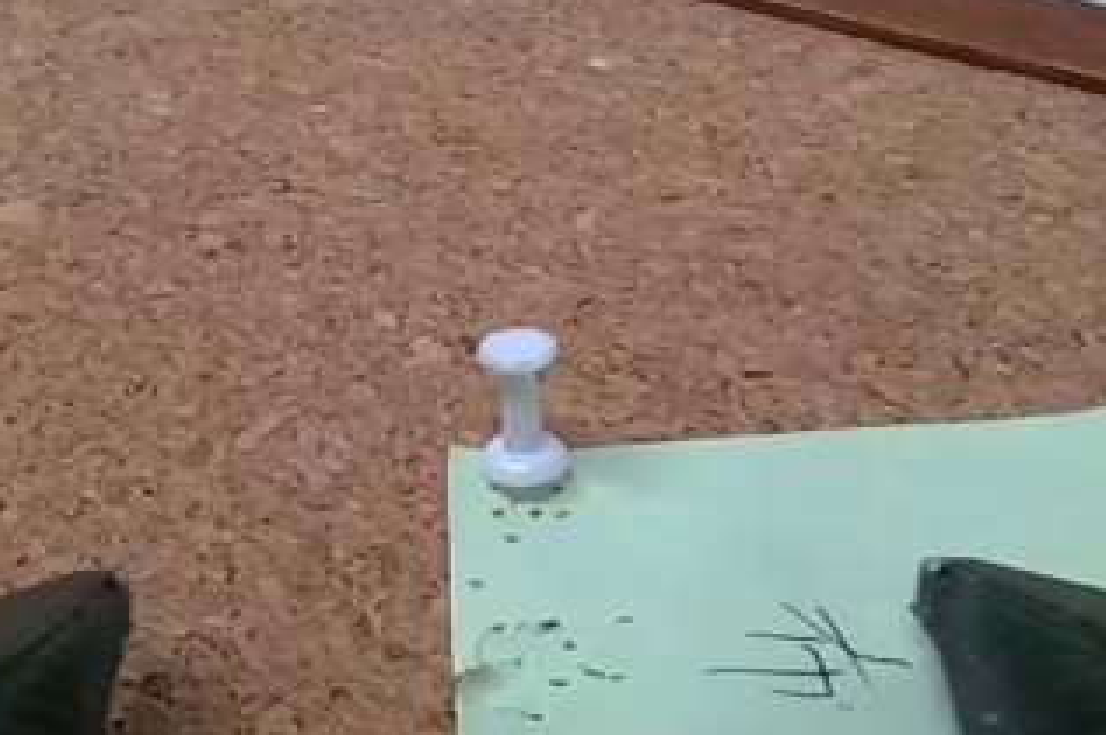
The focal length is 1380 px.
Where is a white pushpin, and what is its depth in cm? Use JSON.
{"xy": [523, 460], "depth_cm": 11.9}
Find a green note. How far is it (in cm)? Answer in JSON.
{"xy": [701, 600], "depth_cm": 11.1}
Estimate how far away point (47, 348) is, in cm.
13.8
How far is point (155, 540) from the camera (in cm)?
11.9
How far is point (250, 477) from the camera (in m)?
0.12
